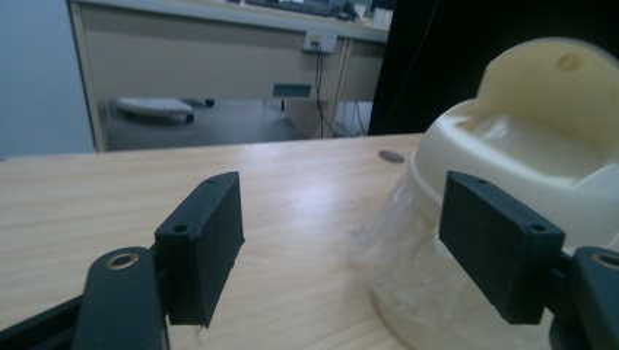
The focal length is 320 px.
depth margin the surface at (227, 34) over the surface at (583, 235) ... 47 inches
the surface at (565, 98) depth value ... 8 inches
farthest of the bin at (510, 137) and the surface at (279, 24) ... the surface at (279, 24)
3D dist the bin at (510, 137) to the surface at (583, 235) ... 3 inches
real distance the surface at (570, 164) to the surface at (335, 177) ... 12 inches
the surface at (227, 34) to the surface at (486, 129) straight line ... 54 inches
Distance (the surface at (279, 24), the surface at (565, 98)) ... 56 inches
